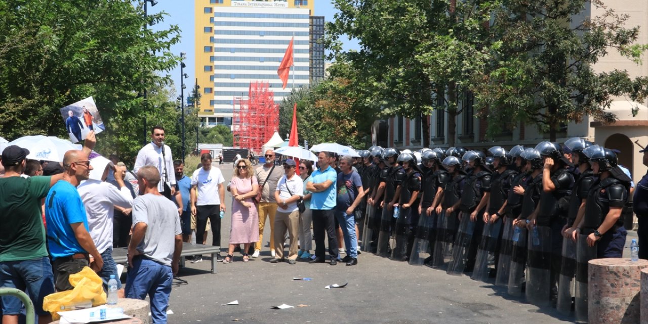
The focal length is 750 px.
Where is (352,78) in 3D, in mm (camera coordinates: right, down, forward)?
(1068, -3108, 27922)

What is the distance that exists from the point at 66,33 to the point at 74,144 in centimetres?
887

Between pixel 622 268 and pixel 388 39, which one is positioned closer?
pixel 622 268

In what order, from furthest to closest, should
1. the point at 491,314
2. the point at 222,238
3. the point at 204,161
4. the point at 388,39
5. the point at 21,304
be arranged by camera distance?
1. the point at 388,39
2. the point at 222,238
3. the point at 204,161
4. the point at 491,314
5. the point at 21,304

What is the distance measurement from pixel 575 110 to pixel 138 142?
21.2 meters

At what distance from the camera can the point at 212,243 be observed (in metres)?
13.0

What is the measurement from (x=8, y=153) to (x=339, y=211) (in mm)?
7446

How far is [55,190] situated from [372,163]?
11.0 meters

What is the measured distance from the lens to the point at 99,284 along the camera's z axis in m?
5.08

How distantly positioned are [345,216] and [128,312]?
25.9 ft

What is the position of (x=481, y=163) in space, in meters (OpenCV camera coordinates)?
(2.42, 0.03, 11.51)

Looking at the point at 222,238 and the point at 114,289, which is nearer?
the point at 114,289

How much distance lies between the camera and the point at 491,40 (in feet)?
78.2

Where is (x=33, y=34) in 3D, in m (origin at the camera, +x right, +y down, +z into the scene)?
(-6.74, -2.95, 17.36)

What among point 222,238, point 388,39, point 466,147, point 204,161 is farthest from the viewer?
point 466,147

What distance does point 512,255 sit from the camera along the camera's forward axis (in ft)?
32.1

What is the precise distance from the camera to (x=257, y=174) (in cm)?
1341

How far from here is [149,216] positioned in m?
6.19

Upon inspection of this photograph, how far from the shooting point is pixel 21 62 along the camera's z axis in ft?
56.7

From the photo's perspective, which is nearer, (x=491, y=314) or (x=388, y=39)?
(x=491, y=314)

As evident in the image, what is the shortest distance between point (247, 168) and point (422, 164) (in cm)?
319

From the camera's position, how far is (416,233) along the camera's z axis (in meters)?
12.6

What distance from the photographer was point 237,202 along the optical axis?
12.7 metres
